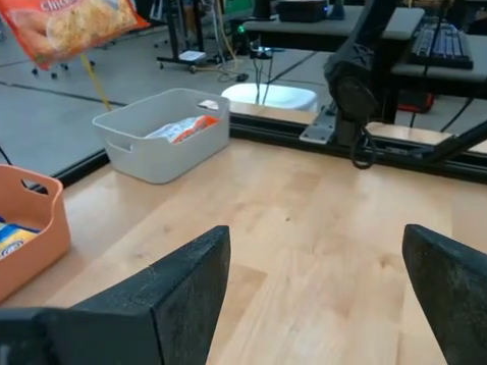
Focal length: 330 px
Between the grey bin at [152, 159] and the image centre, which has the larger pixel x-coordinate, the centre or the object?
=> the centre
Is the right half of the image free of the grey bin at [152, 159]?
=> yes
